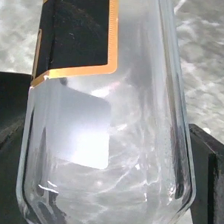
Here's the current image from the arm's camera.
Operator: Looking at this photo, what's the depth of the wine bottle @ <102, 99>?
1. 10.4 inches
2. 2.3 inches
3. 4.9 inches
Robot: 3
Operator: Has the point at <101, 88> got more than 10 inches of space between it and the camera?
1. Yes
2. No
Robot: 2
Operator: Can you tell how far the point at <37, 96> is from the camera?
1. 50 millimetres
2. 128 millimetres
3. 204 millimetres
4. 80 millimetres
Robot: 2
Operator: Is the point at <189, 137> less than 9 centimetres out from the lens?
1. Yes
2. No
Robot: 2
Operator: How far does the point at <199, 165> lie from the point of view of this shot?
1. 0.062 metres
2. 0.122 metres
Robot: 2
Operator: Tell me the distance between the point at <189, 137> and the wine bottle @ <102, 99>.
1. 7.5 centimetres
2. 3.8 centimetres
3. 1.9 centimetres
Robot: 2
